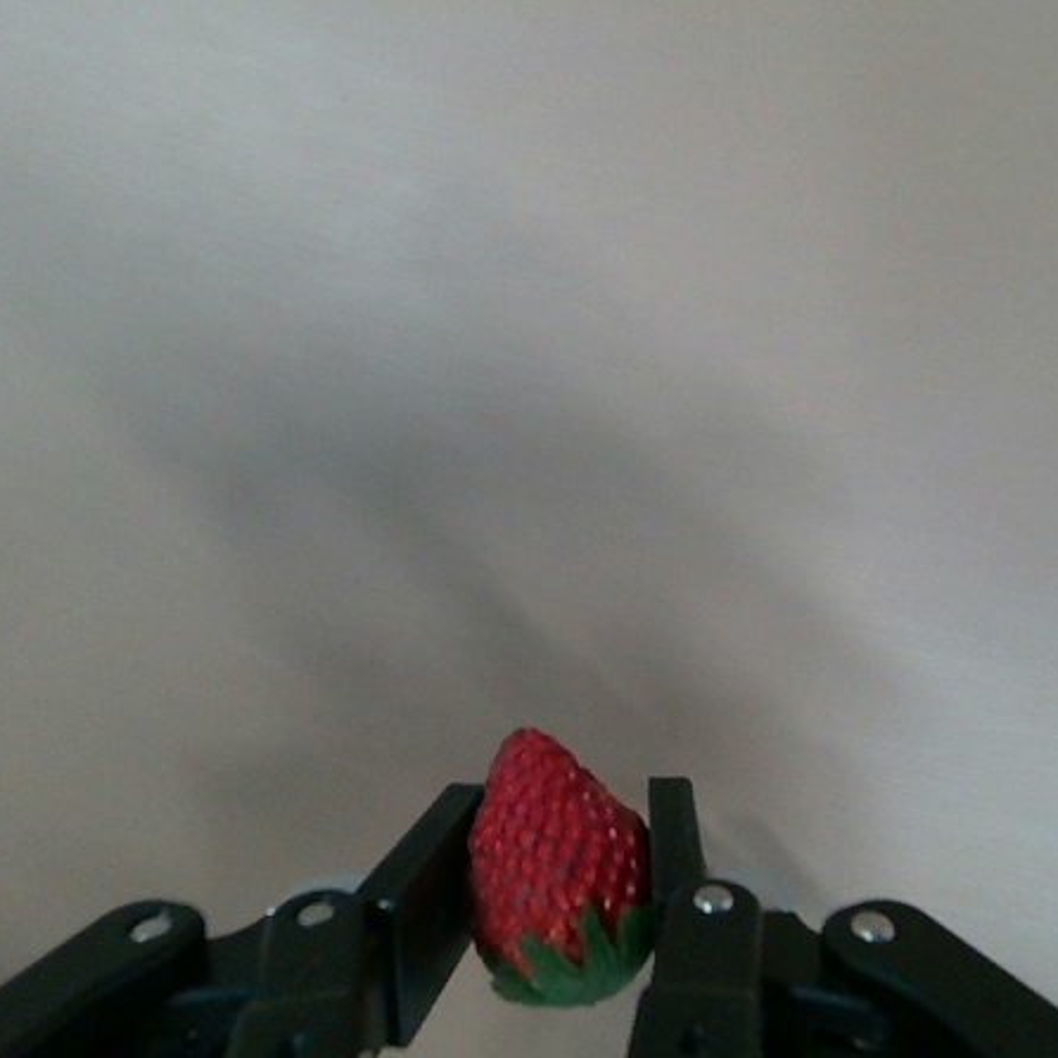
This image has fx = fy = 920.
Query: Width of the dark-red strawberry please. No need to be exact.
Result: 3 cm.
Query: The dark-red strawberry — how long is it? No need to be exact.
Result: 4 cm.
